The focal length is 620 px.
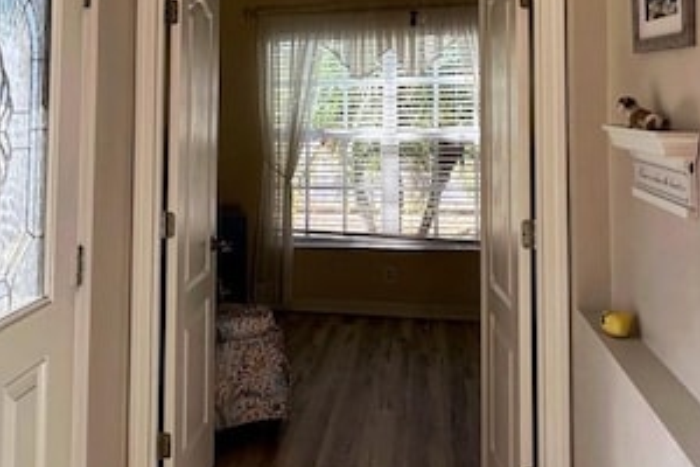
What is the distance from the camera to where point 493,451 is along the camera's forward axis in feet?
7.91

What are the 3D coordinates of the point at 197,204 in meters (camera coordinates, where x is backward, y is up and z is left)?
(-2.41, 0.12, 0.57)

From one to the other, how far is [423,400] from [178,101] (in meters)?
2.24

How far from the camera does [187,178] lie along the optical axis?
2288 millimetres

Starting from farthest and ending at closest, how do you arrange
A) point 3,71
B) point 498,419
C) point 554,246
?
point 498,419 → point 554,246 → point 3,71

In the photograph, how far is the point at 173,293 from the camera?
2.26m

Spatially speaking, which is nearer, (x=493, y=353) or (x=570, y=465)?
(x=570, y=465)

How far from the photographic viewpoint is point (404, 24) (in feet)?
15.4

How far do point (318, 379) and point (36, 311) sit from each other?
7.79ft

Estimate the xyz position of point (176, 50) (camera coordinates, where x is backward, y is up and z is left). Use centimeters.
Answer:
(-215, 64, 60)

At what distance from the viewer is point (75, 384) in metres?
1.95

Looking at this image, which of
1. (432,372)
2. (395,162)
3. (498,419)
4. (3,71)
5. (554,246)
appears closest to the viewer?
(3,71)

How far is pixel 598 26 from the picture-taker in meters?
1.74

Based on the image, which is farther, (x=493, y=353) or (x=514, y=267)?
(x=493, y=353)

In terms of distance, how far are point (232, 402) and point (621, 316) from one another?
2.07 metres

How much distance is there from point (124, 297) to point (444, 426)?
1.83 metres

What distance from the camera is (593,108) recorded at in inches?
69.7

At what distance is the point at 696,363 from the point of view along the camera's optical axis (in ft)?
3.82

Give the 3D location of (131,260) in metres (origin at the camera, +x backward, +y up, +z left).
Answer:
(-2.19, -0.08, 0.73)

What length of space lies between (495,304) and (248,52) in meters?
3.58

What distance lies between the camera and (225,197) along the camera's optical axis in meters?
5.38

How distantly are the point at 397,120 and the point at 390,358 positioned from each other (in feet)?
5.97
